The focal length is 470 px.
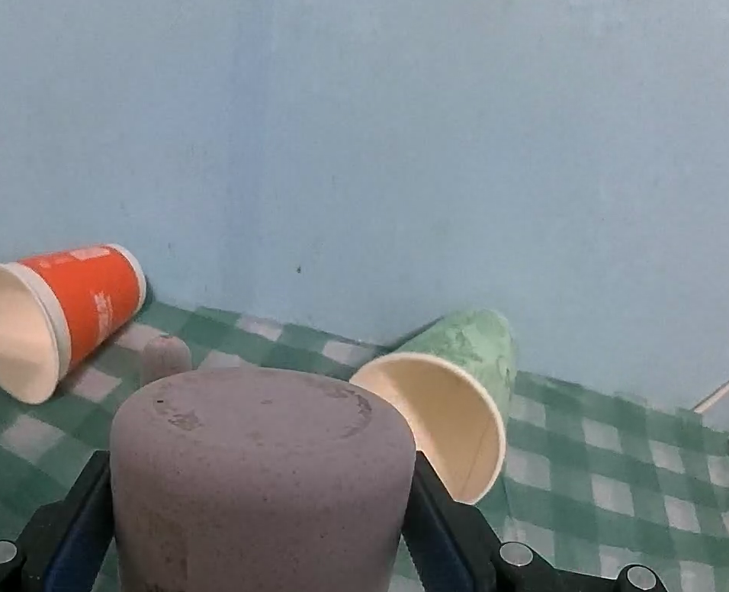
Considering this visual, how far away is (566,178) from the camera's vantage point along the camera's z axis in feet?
0.931

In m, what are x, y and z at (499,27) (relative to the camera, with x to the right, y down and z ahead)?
(0.090, -0.162, 0.246)

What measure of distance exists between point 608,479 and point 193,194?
347mm

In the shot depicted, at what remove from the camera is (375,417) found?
0.100 m

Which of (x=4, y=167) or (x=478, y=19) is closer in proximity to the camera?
(x=478, y=19)

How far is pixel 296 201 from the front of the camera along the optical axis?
0.310 m

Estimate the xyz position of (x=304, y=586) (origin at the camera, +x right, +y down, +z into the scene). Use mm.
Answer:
(-9, 52, 73)

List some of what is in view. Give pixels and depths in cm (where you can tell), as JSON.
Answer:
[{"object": "green paper cup", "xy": [443, 402], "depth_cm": 23.1}, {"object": "pink-grey mug", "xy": [253, 564], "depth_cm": 6.9}, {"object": "orange paper cup", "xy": [46, 326]}]

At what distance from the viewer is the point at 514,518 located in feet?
0.761

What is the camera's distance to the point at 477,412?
0.206 metres

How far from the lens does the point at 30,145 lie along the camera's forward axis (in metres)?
0.298

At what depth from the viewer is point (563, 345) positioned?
0.337m

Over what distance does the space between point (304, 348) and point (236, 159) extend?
13.9 centimetres

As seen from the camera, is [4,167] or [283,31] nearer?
[283,31]

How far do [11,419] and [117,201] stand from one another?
183 mm

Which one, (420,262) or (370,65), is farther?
(420,262)

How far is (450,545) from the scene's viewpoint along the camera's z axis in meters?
0.079

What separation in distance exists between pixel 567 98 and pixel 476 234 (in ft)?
0.366
